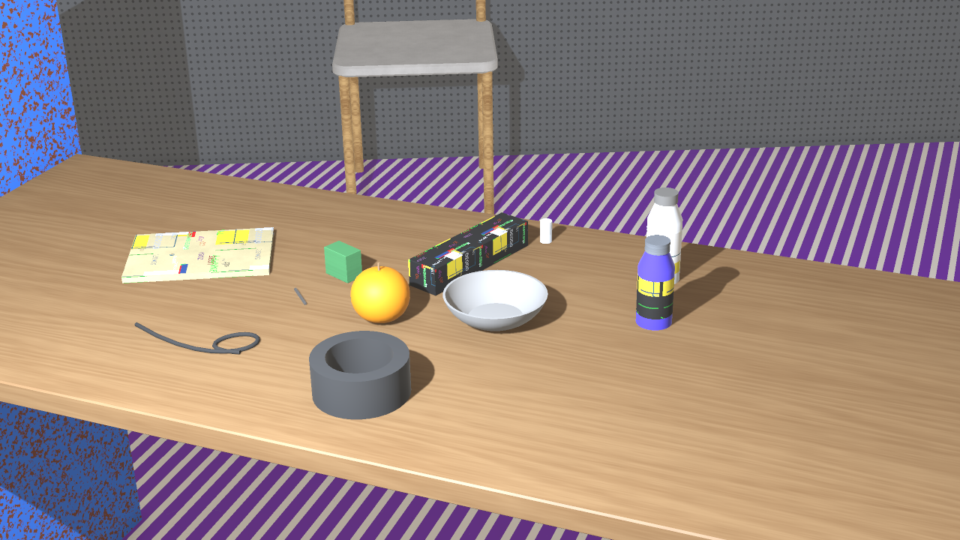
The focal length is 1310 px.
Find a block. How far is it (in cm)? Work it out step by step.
Location: (343, 261)
Opposite edges: (341, 241), (344, 281)
Span in the image = sqrt((344 - 341)^2 + (281 - 241)^2) = 40 px
Physical span: about 5.3 cm
Depth = focal length * physical span / span in the image = 1310 * 5.3 / 40 = 173.6 cm
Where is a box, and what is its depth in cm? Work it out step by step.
Location: (468, 253)
Opposite edges: (458, 234), (477, 271)
Span in the image = sqrt((477 - 458)^2 + (271 - 234)^2) = 42 px
Physical span: about 5.7 cm
Depth = focal length * physical span / span in the image = 1310 * 5.7 / 42 = 177.8 cm
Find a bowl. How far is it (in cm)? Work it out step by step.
Location: (495, 298)
Opposite edges: (444, 300), (545, 300)
Span in the image = 545 - 444 = 101 px
Physical span: about 12.5 cm
Depth = focal length * physical span / span in the image = 1310 * 12.5 / 101 = 162.1 cm
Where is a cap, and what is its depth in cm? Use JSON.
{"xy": [546, 231], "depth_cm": 180.4}
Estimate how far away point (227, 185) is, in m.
2.015
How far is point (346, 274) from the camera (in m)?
1.712
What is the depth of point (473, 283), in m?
1.657
